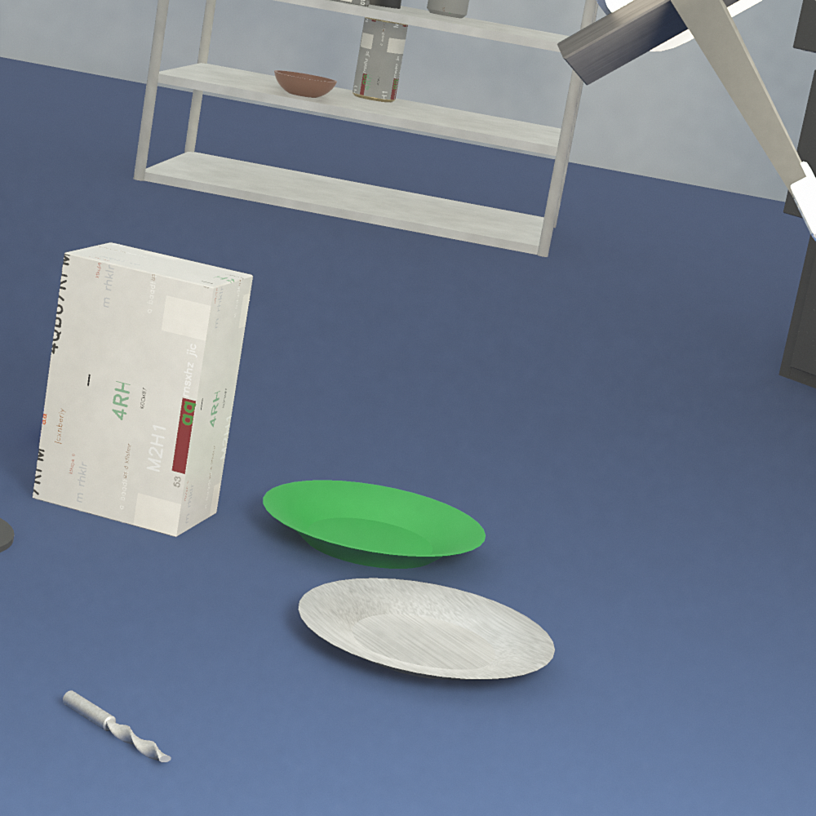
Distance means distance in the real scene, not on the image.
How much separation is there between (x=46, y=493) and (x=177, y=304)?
0.526 ft

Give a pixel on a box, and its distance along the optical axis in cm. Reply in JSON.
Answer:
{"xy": [141, 387], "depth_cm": 121.0}

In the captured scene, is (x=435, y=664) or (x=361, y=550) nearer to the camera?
(x=435, y=664)

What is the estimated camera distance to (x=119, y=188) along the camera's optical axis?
2.59m

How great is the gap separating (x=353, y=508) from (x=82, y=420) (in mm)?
206

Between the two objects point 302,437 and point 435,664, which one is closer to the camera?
point 435,664

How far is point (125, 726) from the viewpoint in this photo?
3.011 ft

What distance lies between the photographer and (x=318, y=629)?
3.506 ft

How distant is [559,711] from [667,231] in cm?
218.9

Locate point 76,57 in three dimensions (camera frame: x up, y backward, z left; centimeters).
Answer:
(75.0, -406.1, 71.0)

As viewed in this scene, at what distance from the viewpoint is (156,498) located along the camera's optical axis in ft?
4.01

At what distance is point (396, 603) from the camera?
1.15 meters

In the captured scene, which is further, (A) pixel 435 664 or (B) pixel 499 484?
(B) pixel 499 484

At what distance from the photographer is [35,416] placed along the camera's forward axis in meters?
1.44

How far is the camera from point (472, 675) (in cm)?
104.3

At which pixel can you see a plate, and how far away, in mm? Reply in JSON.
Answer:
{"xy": [373, 523], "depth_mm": 1310}

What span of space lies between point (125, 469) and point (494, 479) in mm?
364

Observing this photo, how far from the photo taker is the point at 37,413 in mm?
1446

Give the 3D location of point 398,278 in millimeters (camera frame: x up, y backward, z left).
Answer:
(156, -2284, 11)
